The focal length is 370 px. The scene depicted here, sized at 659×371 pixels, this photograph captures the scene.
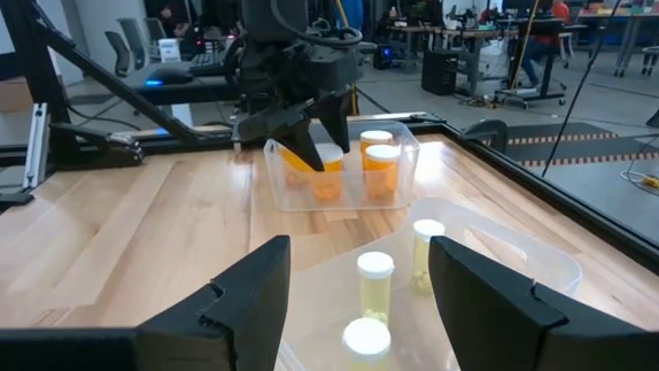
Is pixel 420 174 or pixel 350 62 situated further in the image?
pixel 420 174

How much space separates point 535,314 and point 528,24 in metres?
5.093

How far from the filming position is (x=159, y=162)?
672mm

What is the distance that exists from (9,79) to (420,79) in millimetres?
5152

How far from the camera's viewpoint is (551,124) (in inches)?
169.23

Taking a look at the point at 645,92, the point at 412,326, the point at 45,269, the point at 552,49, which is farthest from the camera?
the point at 645,92

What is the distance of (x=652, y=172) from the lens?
123.68 inches

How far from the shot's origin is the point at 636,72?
5351mm

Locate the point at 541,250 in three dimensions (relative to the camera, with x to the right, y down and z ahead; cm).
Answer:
(15.6, 4.8, 27.4)

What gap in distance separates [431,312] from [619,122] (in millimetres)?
4817

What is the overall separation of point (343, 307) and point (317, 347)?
43mm

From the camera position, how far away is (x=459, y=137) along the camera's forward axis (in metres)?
0.735

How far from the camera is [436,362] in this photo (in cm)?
27.7

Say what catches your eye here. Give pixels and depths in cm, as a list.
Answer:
- bin (343, 194): 49.1 cm

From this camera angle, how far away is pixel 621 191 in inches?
110.10

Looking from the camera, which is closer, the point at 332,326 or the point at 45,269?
the point at 332,326

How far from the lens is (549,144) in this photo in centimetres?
372.5

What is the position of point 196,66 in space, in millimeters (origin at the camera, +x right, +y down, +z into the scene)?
(-422, -380, 1183)
